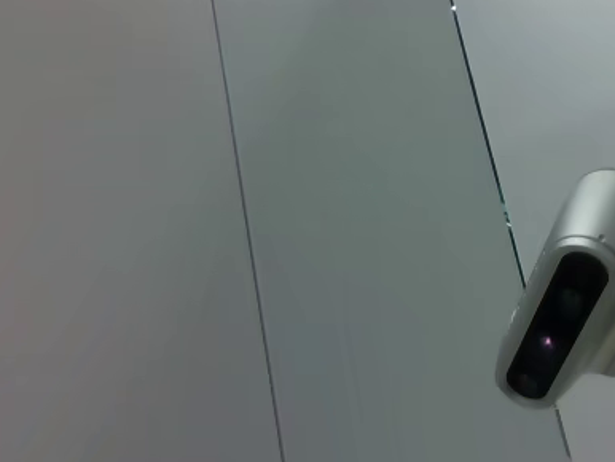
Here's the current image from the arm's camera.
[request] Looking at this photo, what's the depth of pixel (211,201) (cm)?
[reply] 65.7
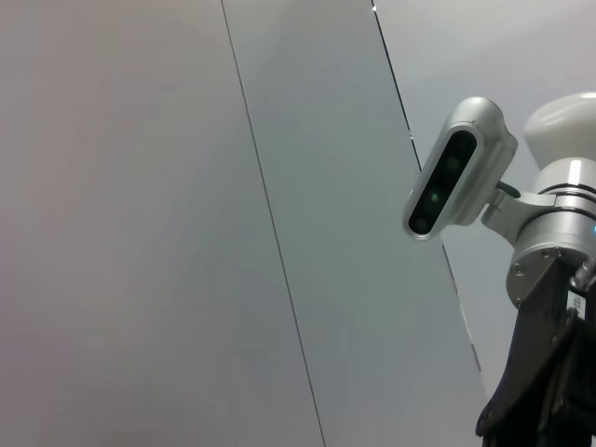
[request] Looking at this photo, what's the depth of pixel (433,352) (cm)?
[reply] 82.1
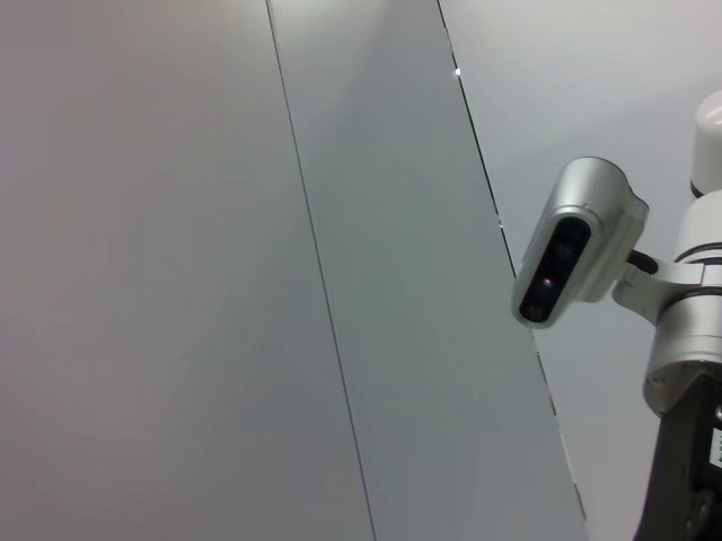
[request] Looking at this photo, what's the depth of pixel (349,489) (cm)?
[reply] 58.5
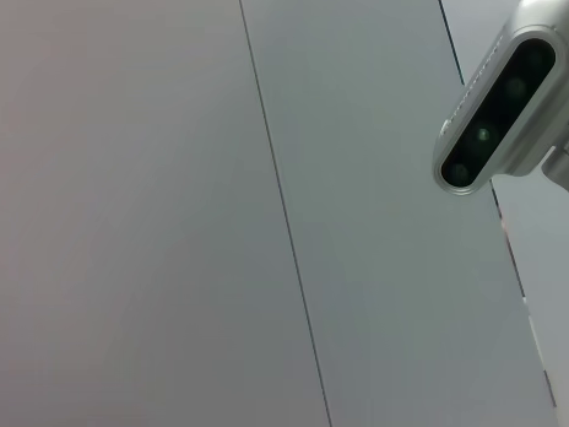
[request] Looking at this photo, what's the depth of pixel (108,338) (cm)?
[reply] 48.9
